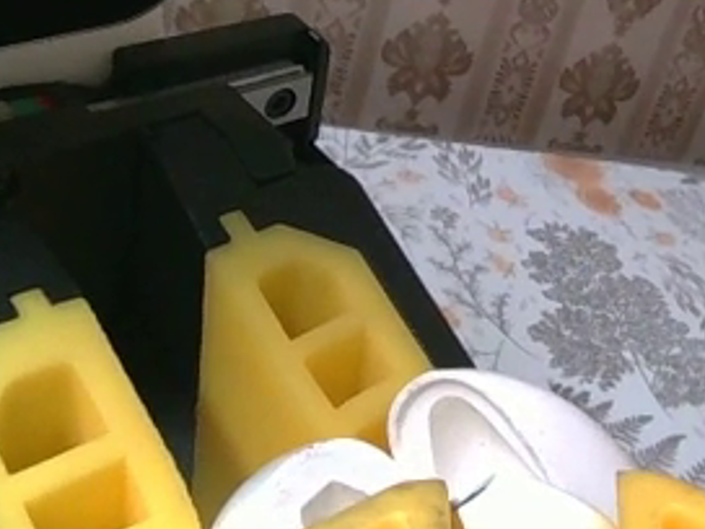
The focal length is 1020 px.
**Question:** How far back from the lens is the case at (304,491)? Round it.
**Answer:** 4 inches.

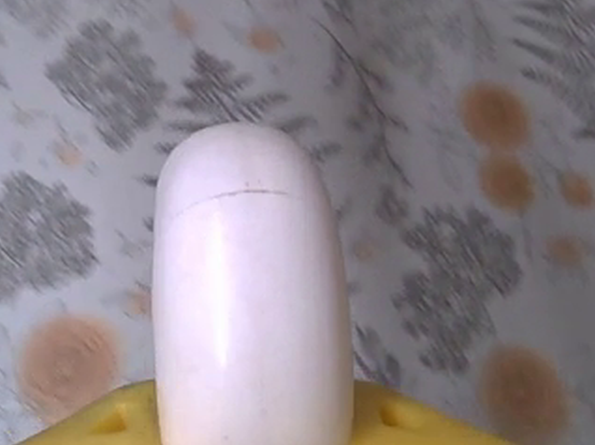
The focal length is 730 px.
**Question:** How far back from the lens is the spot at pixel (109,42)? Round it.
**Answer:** 14 inches.

